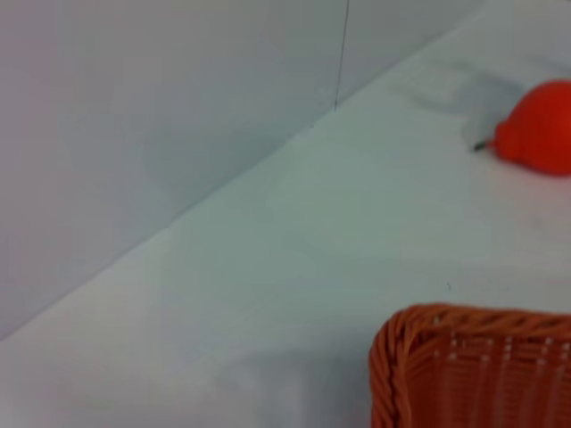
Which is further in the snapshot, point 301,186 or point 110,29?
point 301,186

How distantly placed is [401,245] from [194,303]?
153 mm

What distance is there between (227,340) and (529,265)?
0.21 metres

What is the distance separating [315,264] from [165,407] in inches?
5.37

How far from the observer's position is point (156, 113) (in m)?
0.34

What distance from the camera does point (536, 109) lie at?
43.4 centimetres

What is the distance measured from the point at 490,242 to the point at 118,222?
26.1 centimetres

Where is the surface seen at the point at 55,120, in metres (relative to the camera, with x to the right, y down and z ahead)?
(-0.115, -0.049, 0.281)

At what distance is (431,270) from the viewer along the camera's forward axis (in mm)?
375

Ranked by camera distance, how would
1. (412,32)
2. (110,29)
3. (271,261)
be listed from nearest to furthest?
(110,29) < (271,261) < (412,32)

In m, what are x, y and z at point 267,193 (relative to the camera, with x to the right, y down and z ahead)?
(-0.010, -0.019, 0.430)

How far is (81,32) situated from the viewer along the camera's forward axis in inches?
10.52

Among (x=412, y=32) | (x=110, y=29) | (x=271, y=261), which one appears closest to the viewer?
(x=110, y=29)

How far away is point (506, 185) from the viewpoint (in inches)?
17.41

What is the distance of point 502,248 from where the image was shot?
1.286 ft

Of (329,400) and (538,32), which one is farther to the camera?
(538,32)

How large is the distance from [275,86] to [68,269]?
201mm

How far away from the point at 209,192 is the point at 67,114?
15.4cm

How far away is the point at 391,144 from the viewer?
0.48 metres

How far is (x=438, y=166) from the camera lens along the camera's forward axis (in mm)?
457

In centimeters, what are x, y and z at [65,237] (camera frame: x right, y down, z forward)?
(-12.8, 1.3, 32.9)

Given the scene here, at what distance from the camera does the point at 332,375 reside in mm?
317

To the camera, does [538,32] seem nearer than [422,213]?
No
